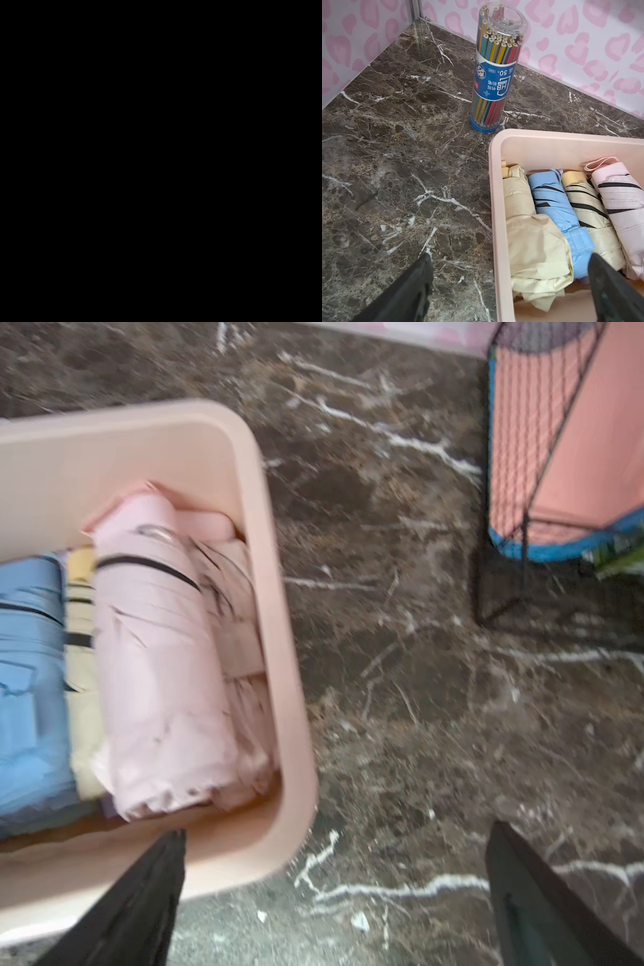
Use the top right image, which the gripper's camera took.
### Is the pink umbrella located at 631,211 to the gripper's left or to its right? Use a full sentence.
Relative to the end effector, the pink umbrella located at 631,211 falls on the right.

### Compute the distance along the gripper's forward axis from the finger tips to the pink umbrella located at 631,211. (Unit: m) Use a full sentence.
The along-axis distance from the fingertips to the pink umbrella located at 631,211 works out to 0.138 m.

